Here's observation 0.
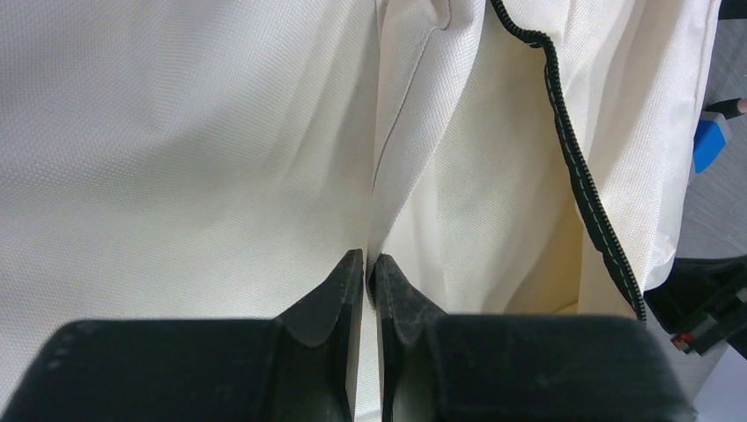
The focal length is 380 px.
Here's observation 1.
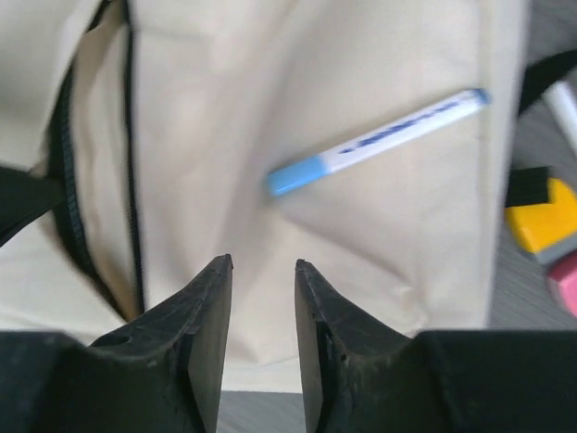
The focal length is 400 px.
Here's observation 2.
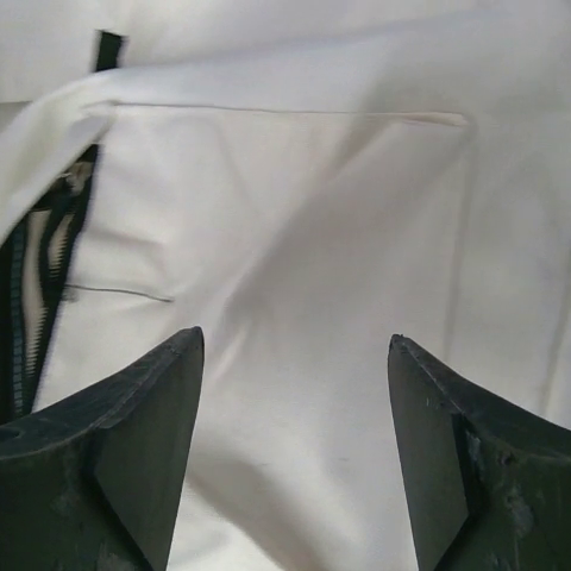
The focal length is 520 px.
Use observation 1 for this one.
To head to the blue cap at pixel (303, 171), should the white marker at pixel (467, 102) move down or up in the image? down
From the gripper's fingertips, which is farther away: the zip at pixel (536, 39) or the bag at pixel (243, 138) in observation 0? the zip
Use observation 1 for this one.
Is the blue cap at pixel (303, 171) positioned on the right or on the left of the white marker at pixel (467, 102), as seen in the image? left
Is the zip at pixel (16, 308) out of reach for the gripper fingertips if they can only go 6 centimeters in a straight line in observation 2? yes
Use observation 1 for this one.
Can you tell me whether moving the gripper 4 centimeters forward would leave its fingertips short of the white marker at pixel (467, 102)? yes
